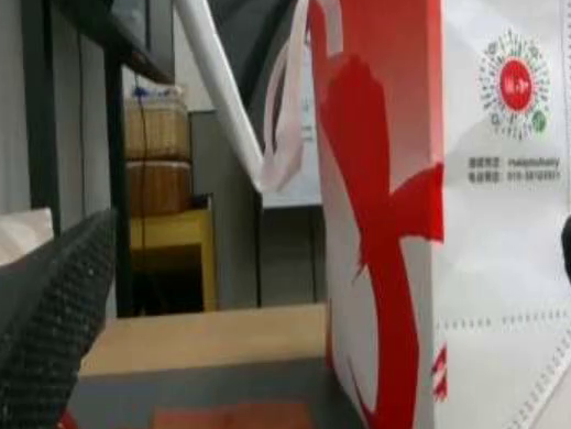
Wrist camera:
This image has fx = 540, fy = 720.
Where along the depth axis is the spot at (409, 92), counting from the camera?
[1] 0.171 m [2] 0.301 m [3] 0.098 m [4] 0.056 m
2
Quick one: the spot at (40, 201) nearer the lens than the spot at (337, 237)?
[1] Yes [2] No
2
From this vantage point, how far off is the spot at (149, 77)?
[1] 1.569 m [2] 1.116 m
1
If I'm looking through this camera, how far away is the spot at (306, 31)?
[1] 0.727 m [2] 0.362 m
2
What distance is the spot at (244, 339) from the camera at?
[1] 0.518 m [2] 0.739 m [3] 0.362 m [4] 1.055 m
2
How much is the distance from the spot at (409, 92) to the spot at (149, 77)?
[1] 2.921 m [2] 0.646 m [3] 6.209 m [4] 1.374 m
4
